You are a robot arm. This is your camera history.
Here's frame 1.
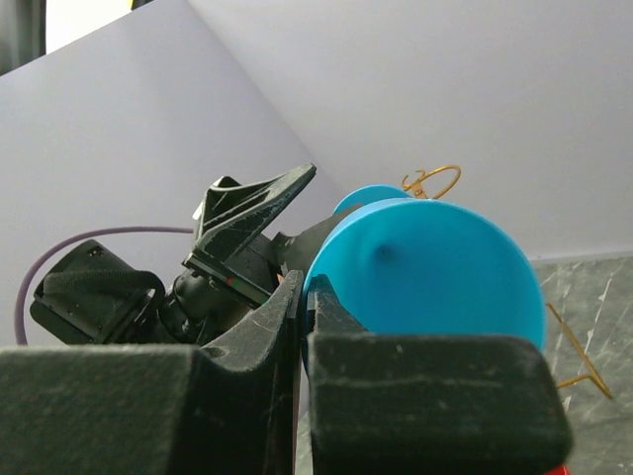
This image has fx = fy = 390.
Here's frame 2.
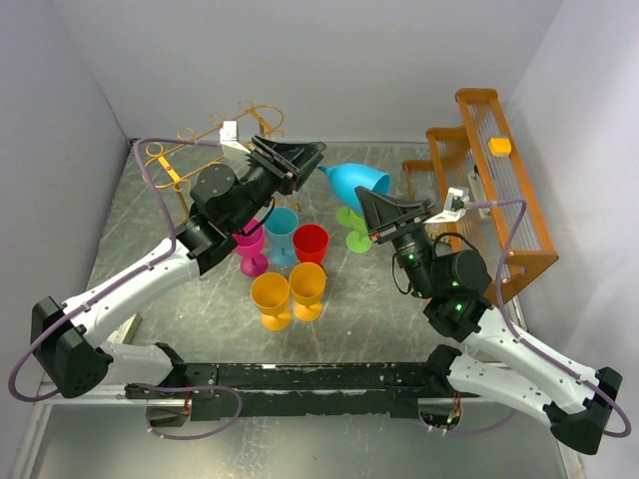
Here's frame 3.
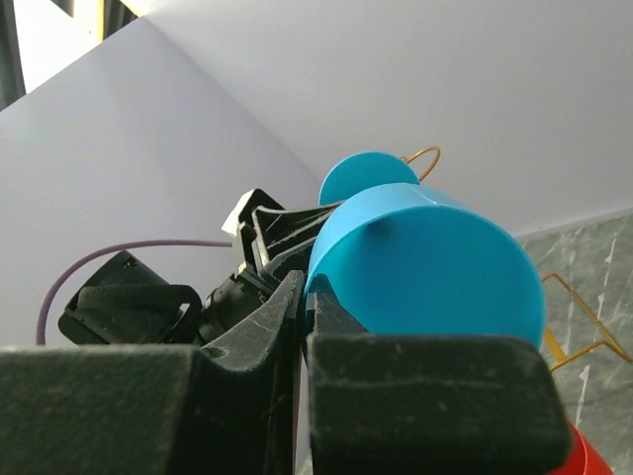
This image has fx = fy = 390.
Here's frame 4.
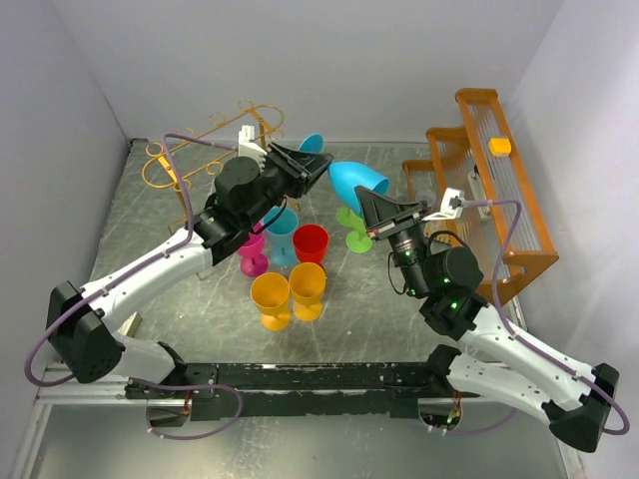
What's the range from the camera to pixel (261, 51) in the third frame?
784 mm
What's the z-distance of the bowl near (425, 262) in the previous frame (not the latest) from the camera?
178 mm
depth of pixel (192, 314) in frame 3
282 mm
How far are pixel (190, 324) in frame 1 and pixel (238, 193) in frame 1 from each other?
99 mm
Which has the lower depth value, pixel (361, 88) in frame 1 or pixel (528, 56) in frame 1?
Pixel (528, 56) in frame 1
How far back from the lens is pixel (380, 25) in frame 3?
621 mm
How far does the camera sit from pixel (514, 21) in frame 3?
519 mm
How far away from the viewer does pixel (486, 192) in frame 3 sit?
763 mm
